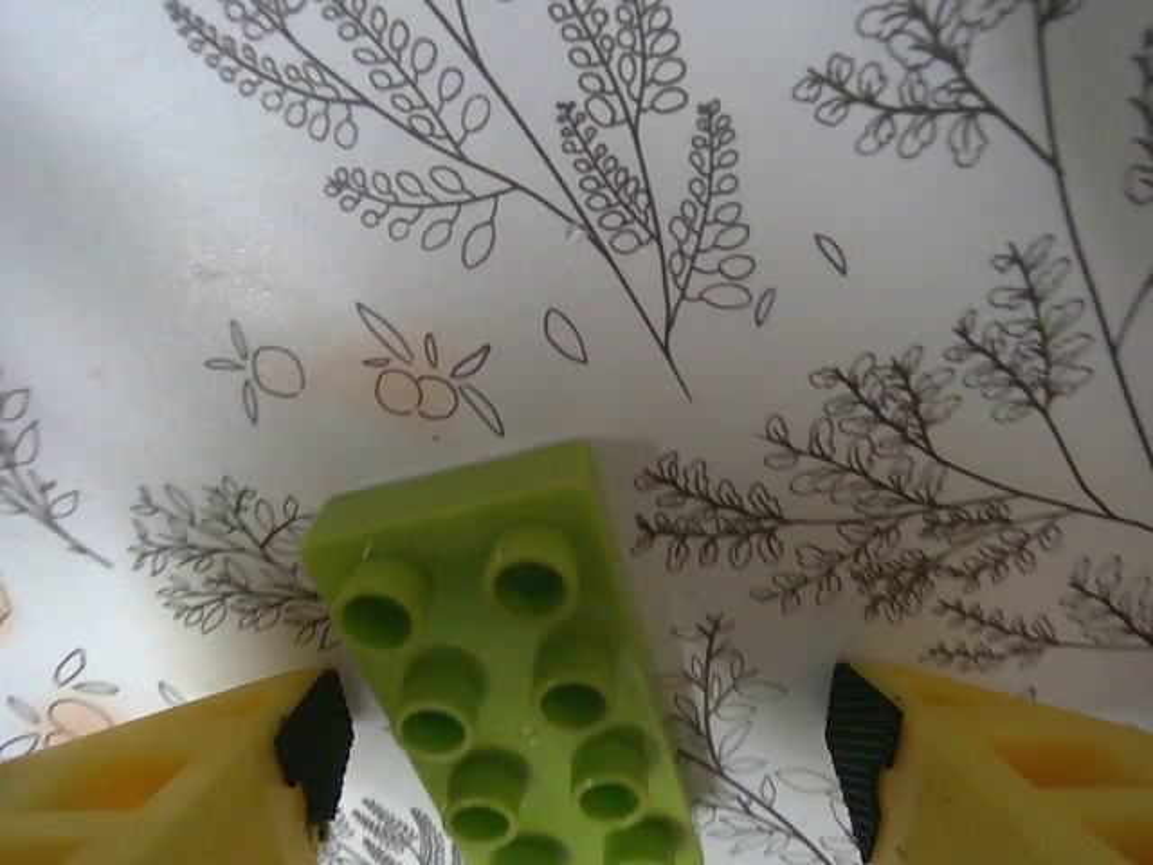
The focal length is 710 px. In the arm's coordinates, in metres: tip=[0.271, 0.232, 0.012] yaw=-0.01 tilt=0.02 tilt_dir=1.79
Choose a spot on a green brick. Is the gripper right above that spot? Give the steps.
Green brick: pixel (494, 667)
Going straight down, the gripper lands at: (590, 700)
Gap right in the picture ≈ -0.010 m
Gap up in the picture ≈ 0.014 m
Picture right, in the arm's axes = (cos(yaw), sin(yaw)) = (cos(-0.01), sin(-0.01)) = (1.000, -0.010)
Picture up, in the arm's axes = (-sin(yaw), cos(yaw)) = (0.010, 1.000)
Move = gap right * picture right + gap up * picture up = -0.010 * (1.000, -0.010) + 0.014 * (0.010, 1.000) = (-0.010, 0.014) m
Goal = tip + move = (0.271, 0.232) + (-0.010, 0.014) = (0.261, 0.246) m
Length of the move = sqrt((-0.010)^2 + 0.014^2) = 0.017 m
Lined up (within 0.02 m)? 0.017 < 0.02, so yes
